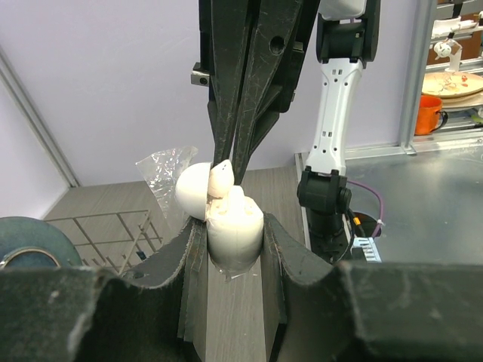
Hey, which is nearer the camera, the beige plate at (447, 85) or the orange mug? the orange mug
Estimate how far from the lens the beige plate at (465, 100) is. Looks like 86.6 cm.
